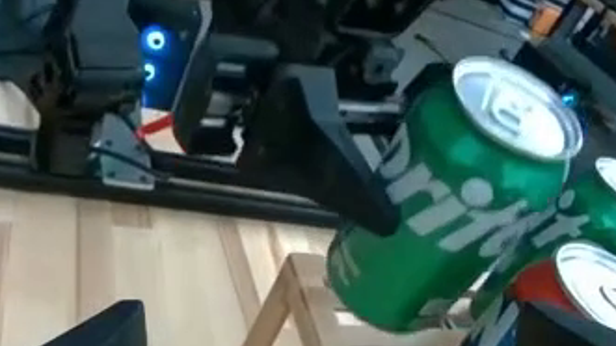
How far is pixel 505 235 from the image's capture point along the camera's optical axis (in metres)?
0.239

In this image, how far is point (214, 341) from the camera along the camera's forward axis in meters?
0.499

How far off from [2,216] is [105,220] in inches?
3.48

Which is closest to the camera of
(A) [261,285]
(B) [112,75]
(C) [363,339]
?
(C) [363,339]

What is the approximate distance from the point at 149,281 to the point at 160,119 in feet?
0.842

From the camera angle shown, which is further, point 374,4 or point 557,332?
point 374,4

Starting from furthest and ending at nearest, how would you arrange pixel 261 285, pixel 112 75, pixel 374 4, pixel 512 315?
pixel 261 285, pixel 112 75, pixel 374 4, pixel 512 315

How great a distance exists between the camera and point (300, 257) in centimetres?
36.5

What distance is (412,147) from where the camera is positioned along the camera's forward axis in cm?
23.8

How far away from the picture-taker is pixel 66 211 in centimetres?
55.3

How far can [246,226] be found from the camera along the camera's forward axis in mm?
643

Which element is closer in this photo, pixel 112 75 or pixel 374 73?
pixel 374 73

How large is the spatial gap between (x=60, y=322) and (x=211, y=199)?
216 millimetres

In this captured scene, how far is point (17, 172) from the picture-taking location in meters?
0.543

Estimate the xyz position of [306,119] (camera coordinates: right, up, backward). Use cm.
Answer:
(-0.1, 2.2, -26.2)

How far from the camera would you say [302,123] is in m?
0.266

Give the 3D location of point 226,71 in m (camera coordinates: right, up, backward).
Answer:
(-0.034, 0.042, -0.257)

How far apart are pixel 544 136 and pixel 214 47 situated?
133mm

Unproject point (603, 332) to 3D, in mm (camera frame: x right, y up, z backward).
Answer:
(44, -24, -90)

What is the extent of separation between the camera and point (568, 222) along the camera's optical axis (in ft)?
1.039

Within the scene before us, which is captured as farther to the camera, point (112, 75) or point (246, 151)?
point (112, 75)

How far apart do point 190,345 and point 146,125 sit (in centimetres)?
30.4

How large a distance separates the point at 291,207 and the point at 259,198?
0.122ft
